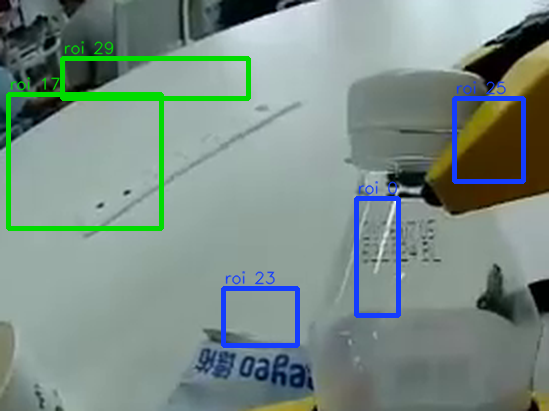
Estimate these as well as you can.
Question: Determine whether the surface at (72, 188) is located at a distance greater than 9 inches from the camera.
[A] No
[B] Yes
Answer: B

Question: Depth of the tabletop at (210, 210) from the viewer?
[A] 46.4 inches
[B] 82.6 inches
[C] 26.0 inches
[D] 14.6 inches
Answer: D

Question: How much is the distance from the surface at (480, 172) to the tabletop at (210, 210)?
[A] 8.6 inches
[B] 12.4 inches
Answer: B

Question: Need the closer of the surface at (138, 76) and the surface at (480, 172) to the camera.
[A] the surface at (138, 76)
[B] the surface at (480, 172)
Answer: B

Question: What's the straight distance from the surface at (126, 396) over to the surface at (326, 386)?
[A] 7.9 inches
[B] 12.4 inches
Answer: A

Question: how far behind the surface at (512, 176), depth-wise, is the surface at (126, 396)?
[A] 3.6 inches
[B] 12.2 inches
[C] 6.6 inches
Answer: C

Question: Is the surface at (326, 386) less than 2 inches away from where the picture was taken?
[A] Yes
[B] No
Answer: B

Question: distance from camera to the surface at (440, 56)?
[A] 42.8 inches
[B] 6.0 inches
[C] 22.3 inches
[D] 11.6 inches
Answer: C

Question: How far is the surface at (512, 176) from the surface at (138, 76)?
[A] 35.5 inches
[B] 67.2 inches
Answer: A

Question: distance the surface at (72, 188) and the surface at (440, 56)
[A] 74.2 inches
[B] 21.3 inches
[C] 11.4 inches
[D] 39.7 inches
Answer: B

